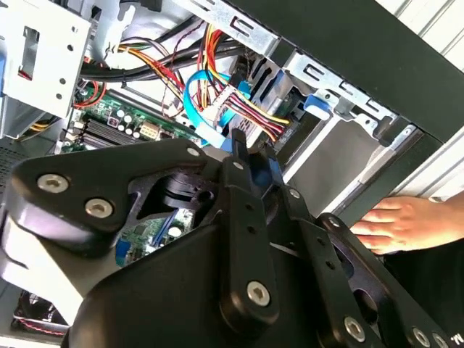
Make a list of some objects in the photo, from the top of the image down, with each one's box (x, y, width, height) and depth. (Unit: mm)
black cable: [155, 15, 47, 28]; 287 mm
black cable: [80, 41, 164, 41]; 237 mm
black cable: [90, 47, 154, 36]; 254 mm
blue flat cable: [183, 70, 47, 79]; 158 mm
green motherboard: [61, 92, 138, 175]; 325 mm
multicolored wire bundle: [17, 116, 44, 26]; 285 mm

